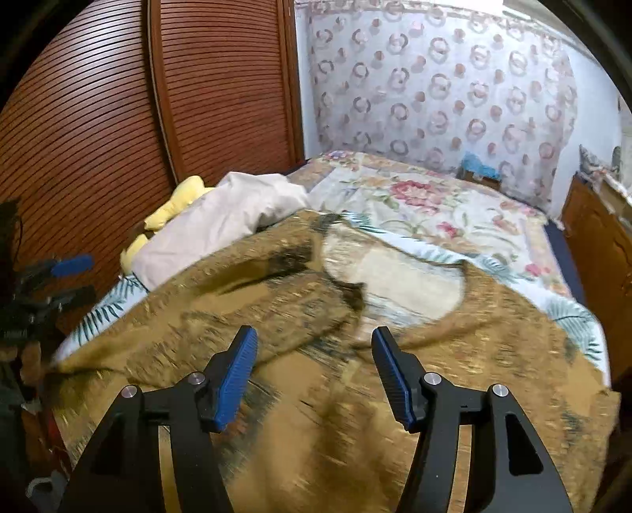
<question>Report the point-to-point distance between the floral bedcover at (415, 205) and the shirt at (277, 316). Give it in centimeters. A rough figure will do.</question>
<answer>roughly 79 cm</answer>
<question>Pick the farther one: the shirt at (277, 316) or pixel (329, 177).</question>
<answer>pixel (329, 177)</answer>
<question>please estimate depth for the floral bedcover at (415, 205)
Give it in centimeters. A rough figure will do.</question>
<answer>roughly 84 cm</answer>
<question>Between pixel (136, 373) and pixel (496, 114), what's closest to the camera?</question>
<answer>pixel (136, 373)</answer>
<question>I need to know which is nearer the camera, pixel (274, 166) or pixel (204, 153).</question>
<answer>pixel (204, 153)</answer>
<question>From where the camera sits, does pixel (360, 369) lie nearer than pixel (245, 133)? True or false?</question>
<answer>true</answer>
